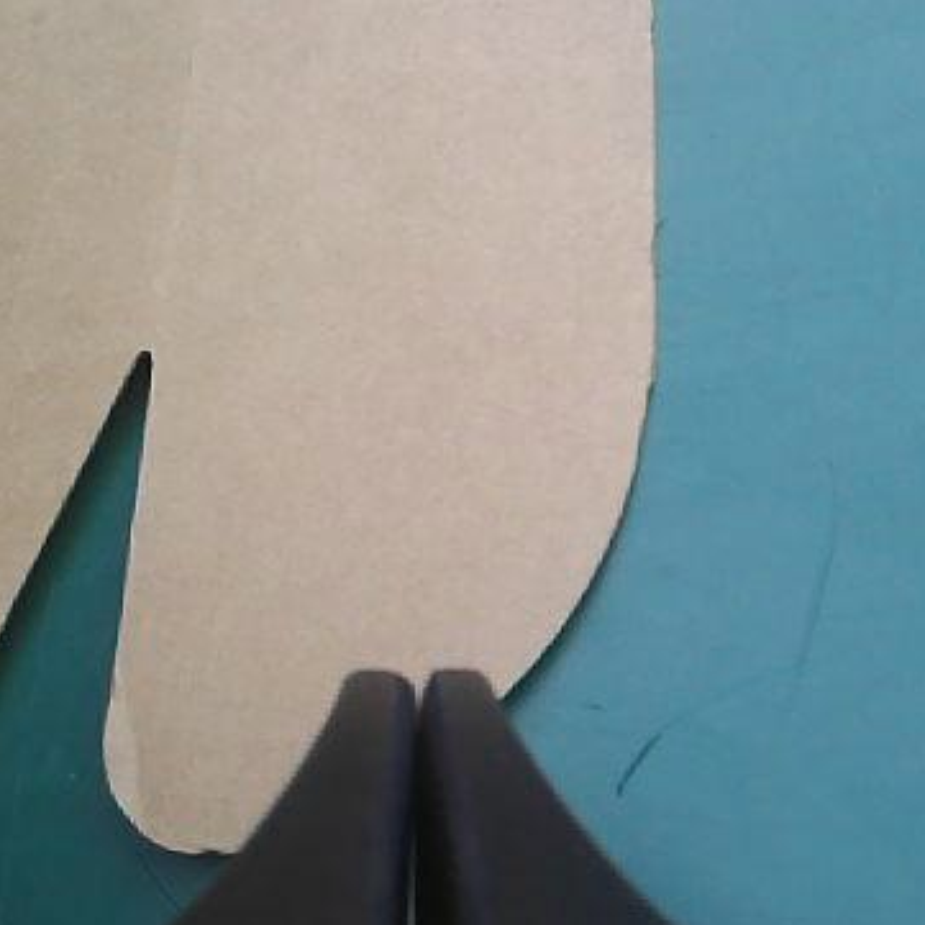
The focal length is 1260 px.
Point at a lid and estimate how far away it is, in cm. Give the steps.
Location: (377, 383)
Endpoints: (160, 332), (646, 388)
Apparent span = sqrt((646 - 160)**2 + (388 - 332)**2) = 489 px
Actual span ~ 9.6 cm
Distance = focal length * actual span / apparent span = 1260 * 9.6 / 489 = 24.7 cm
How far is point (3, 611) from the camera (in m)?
0.233
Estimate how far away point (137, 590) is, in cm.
23.2
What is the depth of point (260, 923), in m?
0.076
